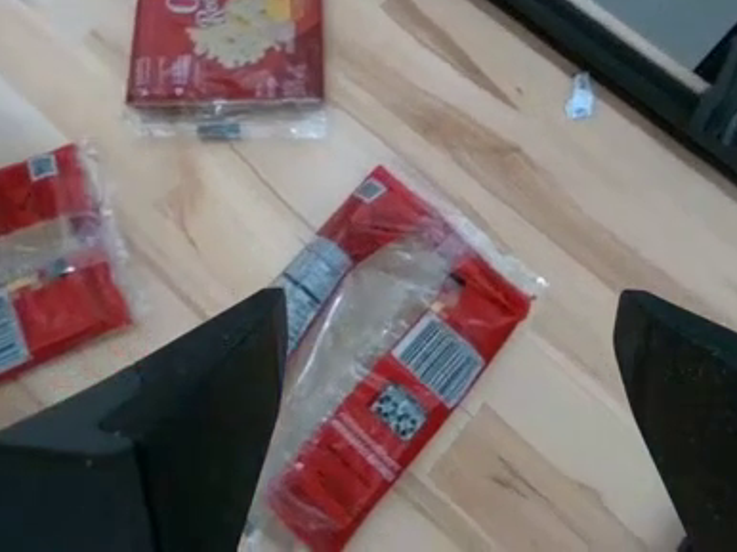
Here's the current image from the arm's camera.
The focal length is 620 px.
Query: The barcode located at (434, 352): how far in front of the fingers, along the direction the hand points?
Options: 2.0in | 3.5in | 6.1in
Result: 6.1in
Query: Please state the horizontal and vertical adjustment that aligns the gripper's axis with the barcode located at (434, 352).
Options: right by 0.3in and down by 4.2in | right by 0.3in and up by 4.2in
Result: right by 0.3in and down by 4.2in
